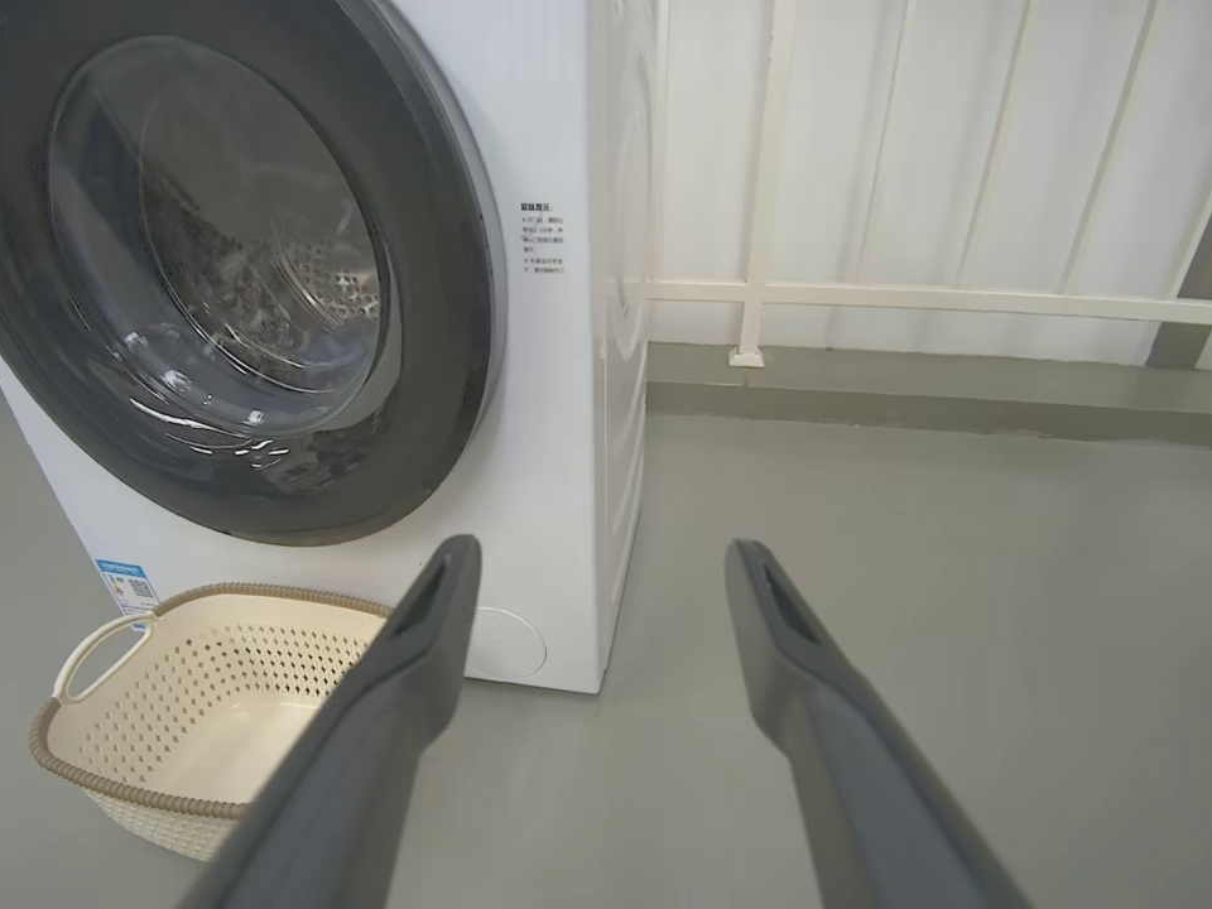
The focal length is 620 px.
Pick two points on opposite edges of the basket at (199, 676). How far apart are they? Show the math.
Physical span ≈ 23.2 cm
Opposite edges: (102, 808), (267, 586)
Span in pixels = √((267 − 102)² + (808 − 586)²) = 277 px
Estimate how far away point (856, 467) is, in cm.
105.3
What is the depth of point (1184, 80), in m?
0.861
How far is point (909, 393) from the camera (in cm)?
112.9
